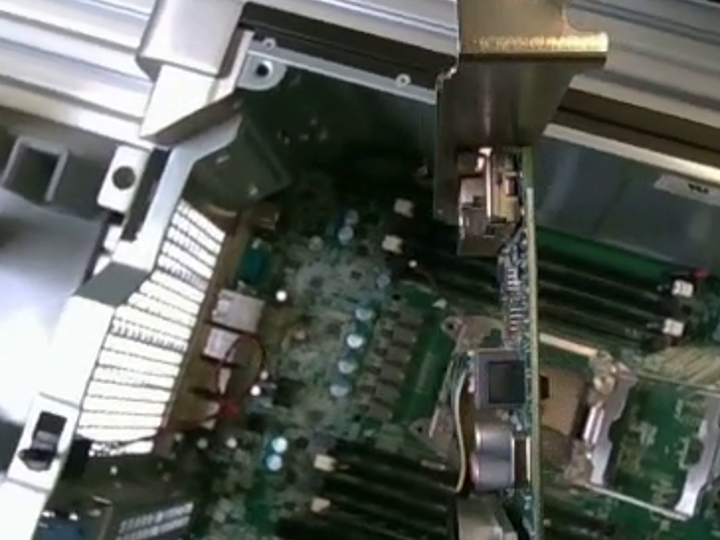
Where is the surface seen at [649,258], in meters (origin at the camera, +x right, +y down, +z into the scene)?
(0.151, -0.006, 0.394)

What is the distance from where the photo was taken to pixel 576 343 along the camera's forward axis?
0.393 meters

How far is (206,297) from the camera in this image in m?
0.388

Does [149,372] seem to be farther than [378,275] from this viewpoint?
No

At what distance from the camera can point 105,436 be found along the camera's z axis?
32.5 cm

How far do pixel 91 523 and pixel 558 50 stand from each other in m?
0.261

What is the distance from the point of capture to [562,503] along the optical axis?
37.9 cm

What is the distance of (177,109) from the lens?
0.286 m

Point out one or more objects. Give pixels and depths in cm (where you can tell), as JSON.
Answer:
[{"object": "gpu", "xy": [497, 404]}, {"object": "motherboard", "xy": [329, 424], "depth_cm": 40.4}, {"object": "processor socket", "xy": [657, 432], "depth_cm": 38.0}]

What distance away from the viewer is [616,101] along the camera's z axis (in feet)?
0.855

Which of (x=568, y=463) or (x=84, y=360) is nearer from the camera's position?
(x=84, y=360)

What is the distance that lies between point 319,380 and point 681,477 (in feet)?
0.627

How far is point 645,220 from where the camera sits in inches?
13.49

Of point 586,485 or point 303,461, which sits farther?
point 303,461

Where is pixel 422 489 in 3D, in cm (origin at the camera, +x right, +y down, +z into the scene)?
(3.2, 11.1, 38.7)

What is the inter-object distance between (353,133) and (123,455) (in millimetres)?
177

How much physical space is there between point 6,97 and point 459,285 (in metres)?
0.297

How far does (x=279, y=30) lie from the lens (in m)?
0.283
